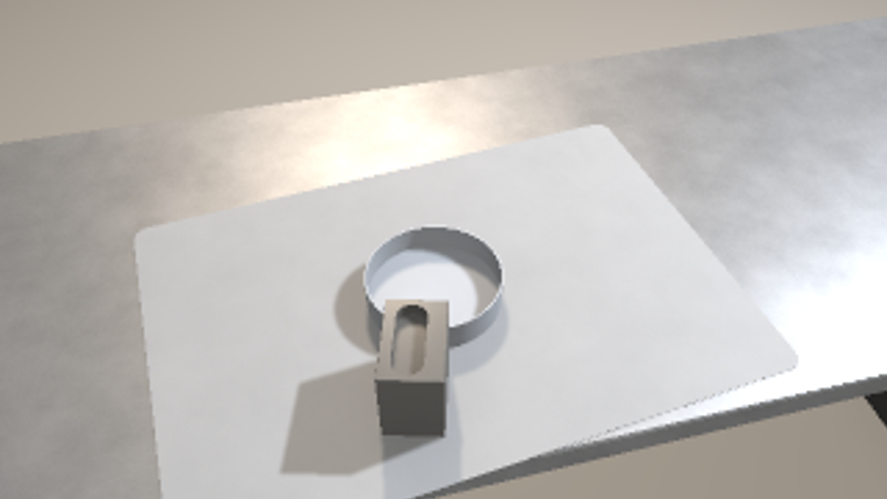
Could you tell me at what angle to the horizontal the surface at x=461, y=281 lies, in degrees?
0°

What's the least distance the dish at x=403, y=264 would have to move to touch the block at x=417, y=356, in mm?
7 mm

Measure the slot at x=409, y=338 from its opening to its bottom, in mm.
11 mm

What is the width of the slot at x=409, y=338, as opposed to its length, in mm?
25 mm

